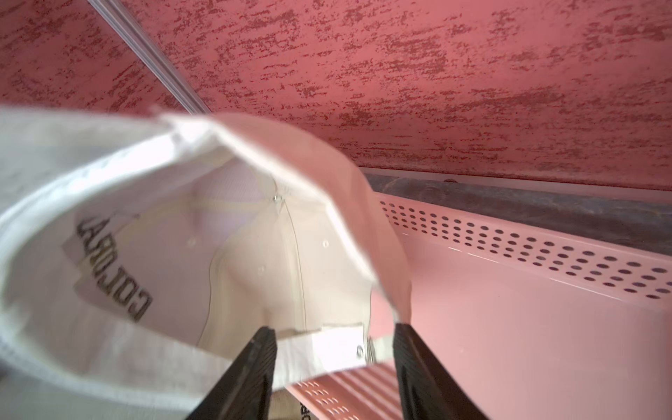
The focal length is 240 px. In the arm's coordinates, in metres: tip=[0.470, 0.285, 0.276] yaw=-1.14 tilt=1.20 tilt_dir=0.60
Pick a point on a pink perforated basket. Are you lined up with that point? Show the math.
Pink perforated basket: pixel (542, 309)
Where the gripper would land if lowered vertically: (415, 391)
Gap right in the image ≈ 0.156 m
Gap up in the image ≈ 0.069 m
Image right, in the arm's axes = (cos(yaw), sin(yaw)) = (cos(-1.14), sin(-1.14)) = (0.418, -0.909)
Image up, in the arm's axes = (-sin(yaw), cos(yaw)) = (0.909, 0.418)
Move = gap right · image right + gap up · image up = 0.156 · (0.418, -0.909) + 0.069 · (0.909, 0.418) = (0.128, -0.113) m
Goal = tip + move = (0.470, 0.285) + (0.128, -0.113) = (0.598, 0.172) m
Length of the move = √(0.128² + (-0.113)²) = 0.171 m
Lined up (within 0.02 m)? 0.171 ≥ 0.02, so no
